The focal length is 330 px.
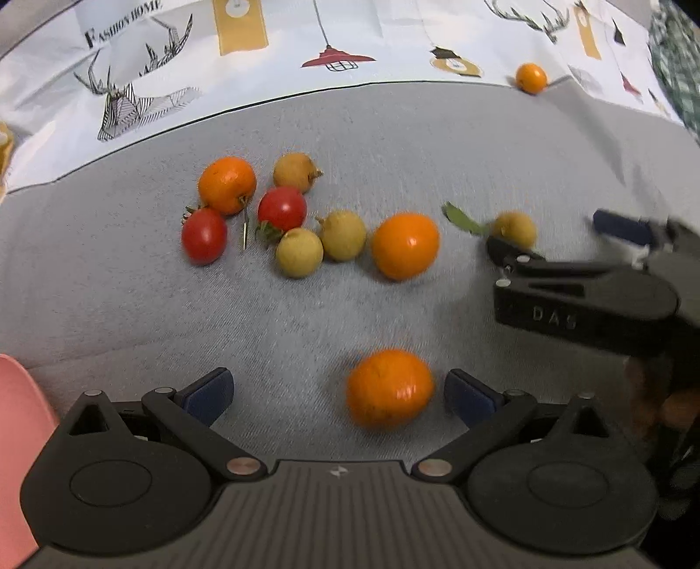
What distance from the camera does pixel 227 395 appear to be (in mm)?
130

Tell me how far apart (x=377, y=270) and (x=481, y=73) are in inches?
11.83

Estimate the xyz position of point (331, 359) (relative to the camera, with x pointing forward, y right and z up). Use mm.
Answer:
(159, -5, -33)

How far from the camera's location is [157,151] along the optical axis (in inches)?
9.19

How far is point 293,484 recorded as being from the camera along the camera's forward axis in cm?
5.4

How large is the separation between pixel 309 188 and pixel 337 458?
0.157 meters

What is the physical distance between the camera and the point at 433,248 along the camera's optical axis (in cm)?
16.8

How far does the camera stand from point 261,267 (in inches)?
7.23

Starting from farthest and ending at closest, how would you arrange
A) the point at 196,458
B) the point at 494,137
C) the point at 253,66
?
the point at 253,66
the point at 494,137
the point at 196,458

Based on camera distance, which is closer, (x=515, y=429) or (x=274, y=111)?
(x=515, y=429)

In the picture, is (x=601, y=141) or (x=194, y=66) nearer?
(x=601, y=141)

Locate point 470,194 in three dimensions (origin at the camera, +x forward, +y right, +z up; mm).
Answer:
(207, 90, 68)

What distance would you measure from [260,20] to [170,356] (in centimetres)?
39.8

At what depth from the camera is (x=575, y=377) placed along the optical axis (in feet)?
0.492

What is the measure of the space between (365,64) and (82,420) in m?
0.371

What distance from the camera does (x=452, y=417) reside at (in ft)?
0.476

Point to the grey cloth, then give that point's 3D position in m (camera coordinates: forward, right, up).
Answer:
[350,141], at (0.230, 0.006, 0.115)

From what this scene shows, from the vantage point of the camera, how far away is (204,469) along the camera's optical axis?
0.056 meters
